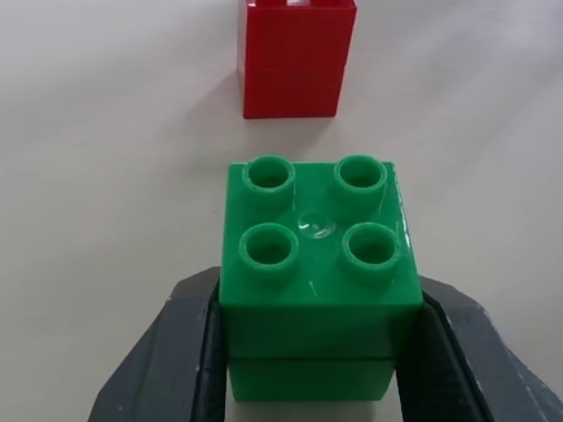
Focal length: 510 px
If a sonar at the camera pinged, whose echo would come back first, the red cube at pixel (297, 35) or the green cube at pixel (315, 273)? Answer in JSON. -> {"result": "the green cube"}
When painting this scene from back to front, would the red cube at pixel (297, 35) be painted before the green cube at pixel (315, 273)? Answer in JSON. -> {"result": "yes"}
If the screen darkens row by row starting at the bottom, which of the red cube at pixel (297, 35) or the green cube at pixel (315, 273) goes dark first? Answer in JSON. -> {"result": "the green cube"}
